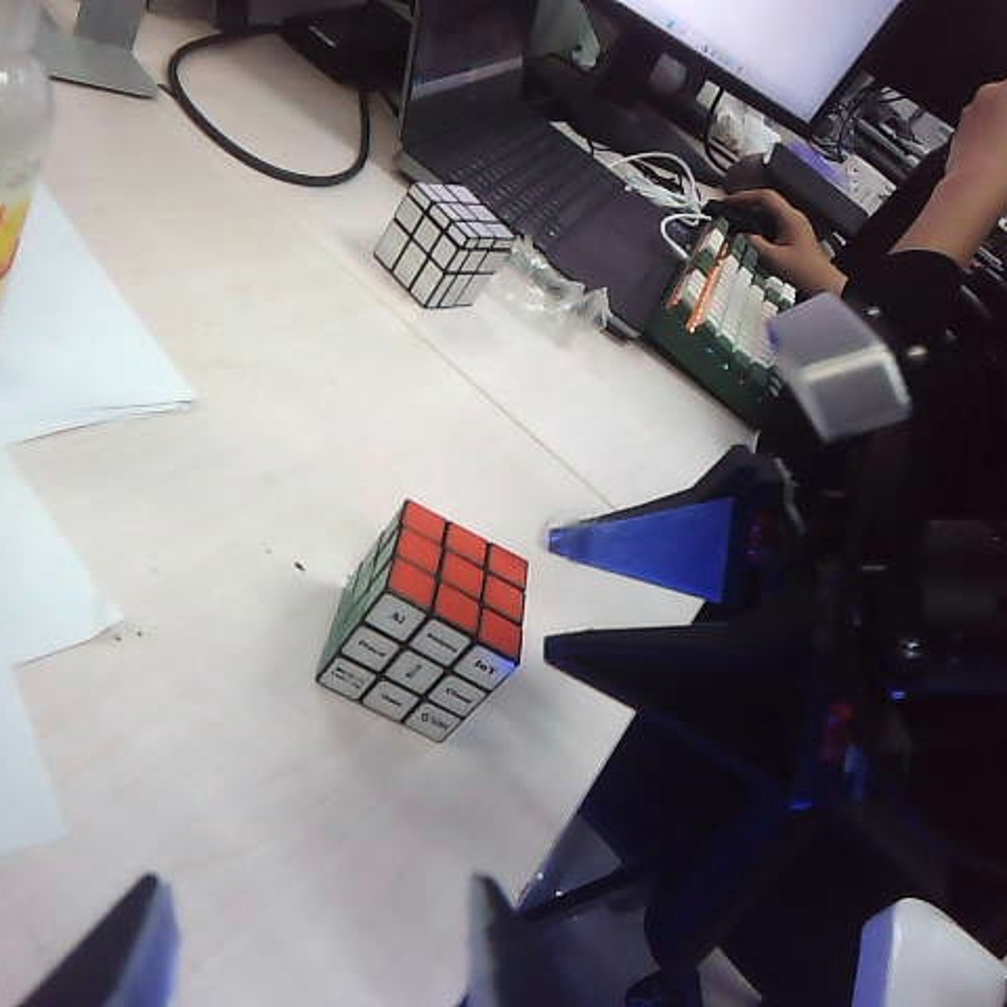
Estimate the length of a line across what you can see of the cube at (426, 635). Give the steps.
Real size ~ 7.9 cm
Opposite edges: (386, 717), (477, 535)
Apparent size = sqrt((477 - 386)**2 + (717 - 535)**2) = 203 px
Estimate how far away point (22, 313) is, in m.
0.423
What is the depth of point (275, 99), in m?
0.743
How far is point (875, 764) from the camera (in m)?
0.253
